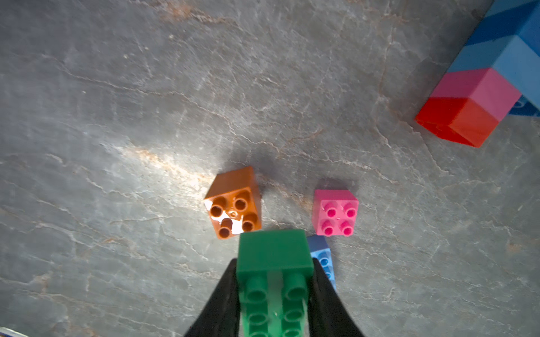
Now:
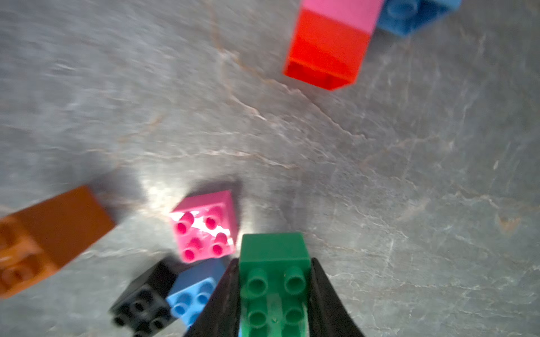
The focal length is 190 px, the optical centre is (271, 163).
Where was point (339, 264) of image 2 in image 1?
[399, 254]
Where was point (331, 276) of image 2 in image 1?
[391, 261]
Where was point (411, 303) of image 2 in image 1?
[434, 289]
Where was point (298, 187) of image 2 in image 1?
[393, 197]
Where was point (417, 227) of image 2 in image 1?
[458, 238]
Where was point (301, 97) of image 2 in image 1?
[419, 138]
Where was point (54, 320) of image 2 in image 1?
[188, 258]
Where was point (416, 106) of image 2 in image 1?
[487, 159]
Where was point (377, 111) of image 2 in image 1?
[462, 157]
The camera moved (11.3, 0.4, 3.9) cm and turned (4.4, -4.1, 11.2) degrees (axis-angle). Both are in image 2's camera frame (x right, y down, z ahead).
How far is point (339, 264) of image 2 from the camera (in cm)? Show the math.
Same point in image 1: (399, 254)
Lens distortion: small, but non-square pixels can throw off triangulation
Estimated depth: about 14.1 cm
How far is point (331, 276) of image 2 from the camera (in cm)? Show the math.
Same point in image 1: (391, 261)
Lens distortion: small, but non-square pixels can throw off triangulation
Estimated depth: about 14.3 cm
